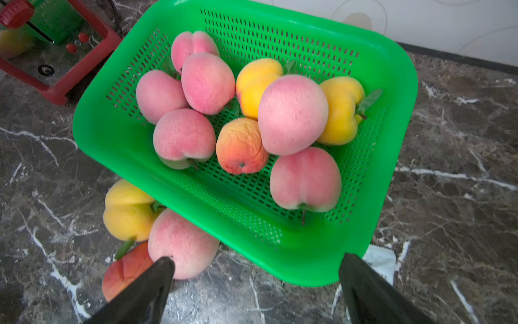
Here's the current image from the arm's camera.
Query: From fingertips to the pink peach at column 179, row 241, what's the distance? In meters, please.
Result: Approx. 0.133 meters
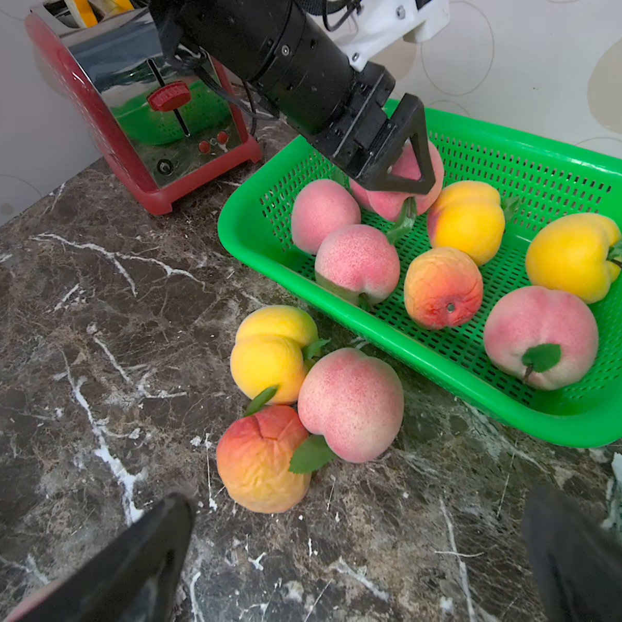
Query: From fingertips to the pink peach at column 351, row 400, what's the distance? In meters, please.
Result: Approx. 0.153 meters
